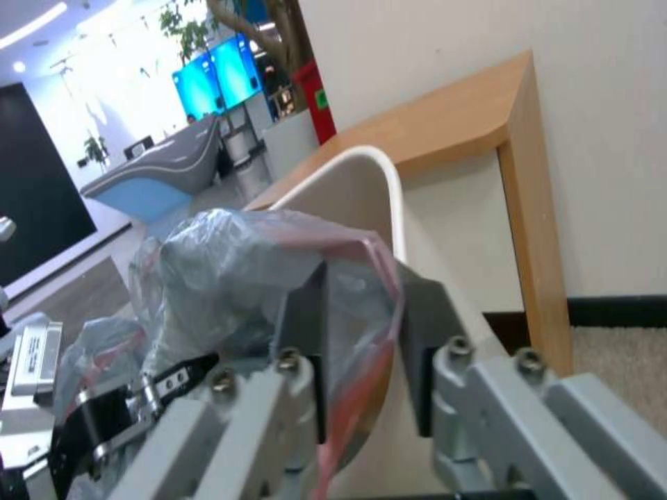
Depth reading at the point at (513,228)?
=> 359 mm.
How far away from the viewer does the point at (546,22) sit?
=> 553 mm.
I'd like to know which is nearer the camera: the point at (597,106) or the point at (494,173).
=> The point at (494,173).
Distance of the point at (491,26) from the lens?
=> 591 mm.
Can you tell how far the point at (643,351) is from the camera?
=> 612 mm.
I'm wondering how far the point at (513,228) is from the point at (643,351).
=> 476 mm.
How far from the camera would you say the point at (430,38) is?
=> 646 mm.
